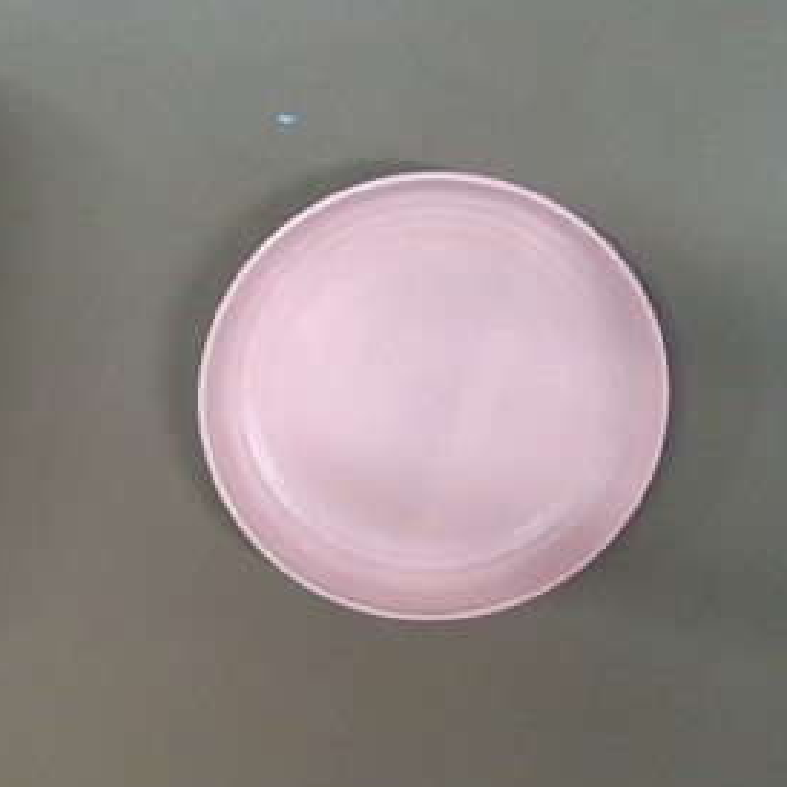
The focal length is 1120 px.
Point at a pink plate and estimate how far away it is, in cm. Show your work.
Pixel: (438, 371)
Edges: (199, 396), (667, 396)
Apparent size = 667 - 199 = 468 px
Actual size ~ 20.2 cm
Distance from the camera = focal length * actual size / apparent size = 1120 * 20.2 / 468 = 48.3 cm
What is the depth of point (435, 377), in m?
0.492
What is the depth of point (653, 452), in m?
0.484
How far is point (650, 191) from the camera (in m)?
0.460
